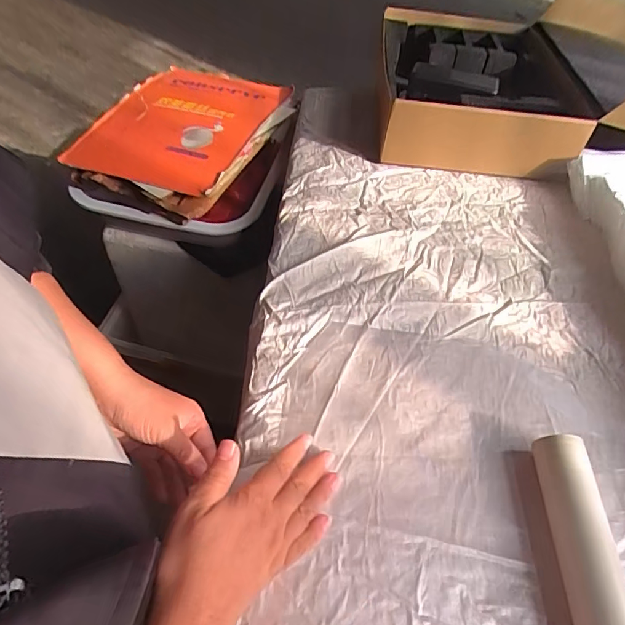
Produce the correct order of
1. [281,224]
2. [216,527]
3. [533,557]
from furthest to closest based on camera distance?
[281,224] > [533,557] > [216,527]

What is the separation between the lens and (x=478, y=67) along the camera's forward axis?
72.9 cm

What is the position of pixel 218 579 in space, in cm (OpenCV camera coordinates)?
(-5.5, 15.6, 27.0)

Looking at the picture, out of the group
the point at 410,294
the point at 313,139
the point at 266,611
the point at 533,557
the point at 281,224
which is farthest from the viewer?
the point at 313,139

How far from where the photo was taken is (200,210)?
615 millimetres

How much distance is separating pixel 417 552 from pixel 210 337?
566 mm

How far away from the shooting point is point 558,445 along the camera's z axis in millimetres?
366

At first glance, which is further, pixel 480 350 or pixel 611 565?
pixel 480 350

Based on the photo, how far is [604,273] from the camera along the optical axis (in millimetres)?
528

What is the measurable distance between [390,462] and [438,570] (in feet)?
0.274

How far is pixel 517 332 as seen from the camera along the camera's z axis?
1.561 ft

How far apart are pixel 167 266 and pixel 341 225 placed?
0.331 meters

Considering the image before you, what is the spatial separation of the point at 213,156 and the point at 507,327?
0.446 m

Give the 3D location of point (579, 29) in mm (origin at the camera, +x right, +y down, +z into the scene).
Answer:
(434, -459, 752)

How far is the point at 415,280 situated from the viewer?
501mm

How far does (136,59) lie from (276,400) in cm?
188.2

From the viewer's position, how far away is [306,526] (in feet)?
1.101

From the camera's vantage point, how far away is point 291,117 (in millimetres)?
750

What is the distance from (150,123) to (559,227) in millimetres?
602

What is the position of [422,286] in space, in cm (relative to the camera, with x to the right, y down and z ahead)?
(11.9, -2.8, 49.7)

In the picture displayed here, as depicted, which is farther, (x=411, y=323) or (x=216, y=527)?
(x=411, y=323)

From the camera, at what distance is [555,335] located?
1.565 ft

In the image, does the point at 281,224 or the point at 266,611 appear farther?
the point at 281,224
